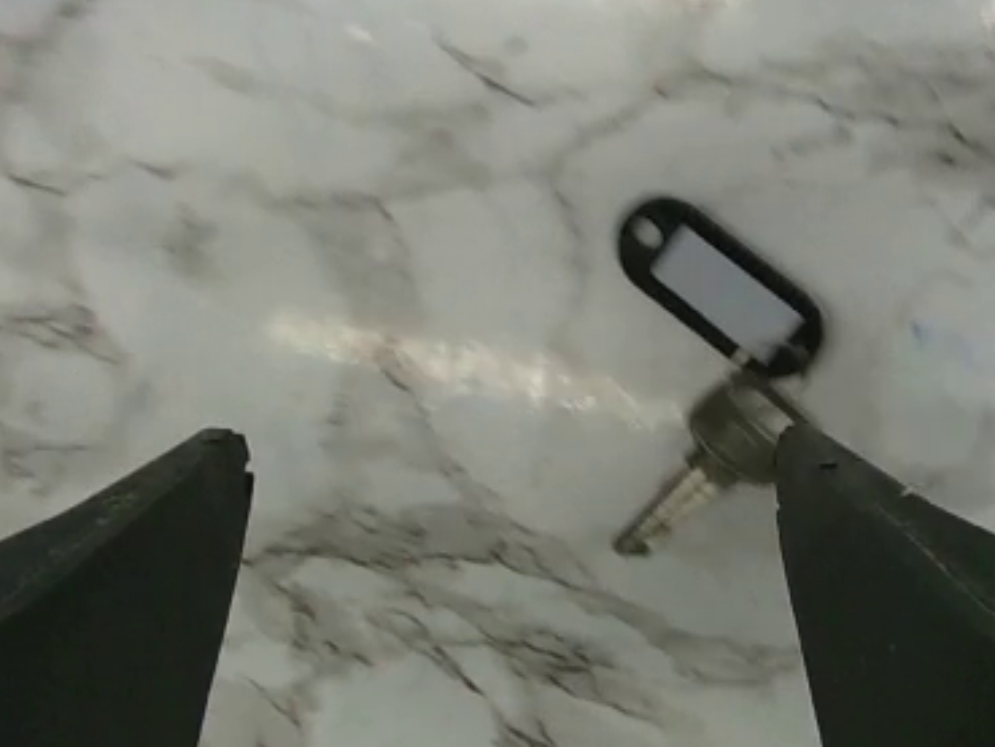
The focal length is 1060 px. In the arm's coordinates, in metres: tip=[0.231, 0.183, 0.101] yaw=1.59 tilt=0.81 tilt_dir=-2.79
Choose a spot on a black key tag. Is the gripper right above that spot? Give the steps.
Black key tag: at (683, 257)
Spot straight below the gripper: (648, 362)
Error right in the image ≈ 0.007 m
Error up in the image ≈ 0.023 m
Image right, in the arm's axes = (cos(yaw), sin(yaw)) = (cos(1.59), sin(1.59)) = (-0.019, 1.000)
Image up, in the arm's axes = (-sin(yaw), cos(yaw)) = (-1.000, -0.019)
Move = error right × image right + error up × image up = 0.007 × (-0.019, 1.000) + 0.023 × (-1.000, -0.019) = (-0.023, 0.007) m
Goal = tip + move = (0.231, 0.183) + (-0.023, 0.007) = (0.208, 0.190) m
Distance to move = √((-0.023)² + 0.007²) = 0.024 m
Lined up (within 0.02 m)? 0.024 ≥ 0.02, so no
